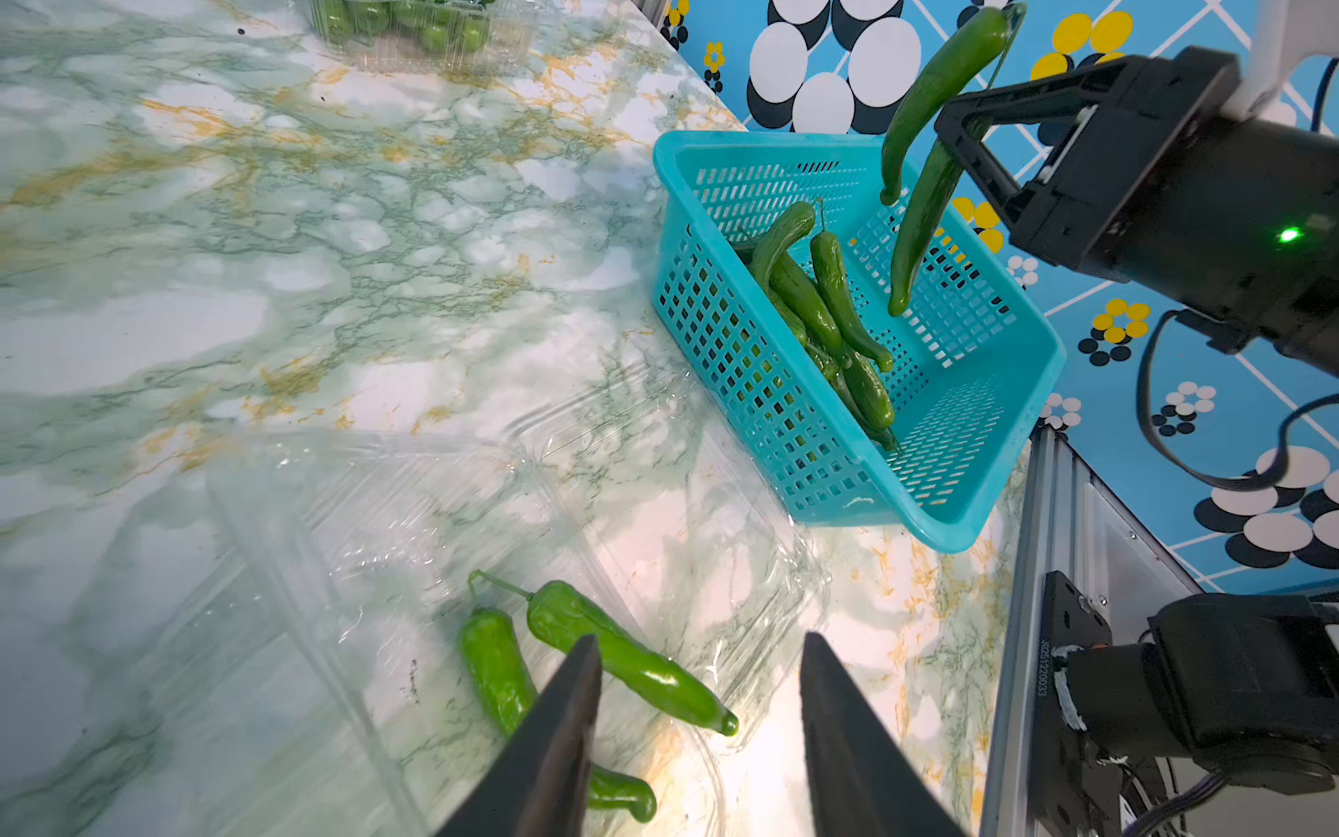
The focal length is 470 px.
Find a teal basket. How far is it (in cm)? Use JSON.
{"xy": [973, 344], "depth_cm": 48.3}
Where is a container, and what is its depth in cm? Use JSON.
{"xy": [392, 36], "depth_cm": 33.2}
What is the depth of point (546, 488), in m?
0.248
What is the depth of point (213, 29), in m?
0.279
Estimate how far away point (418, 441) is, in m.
0.228
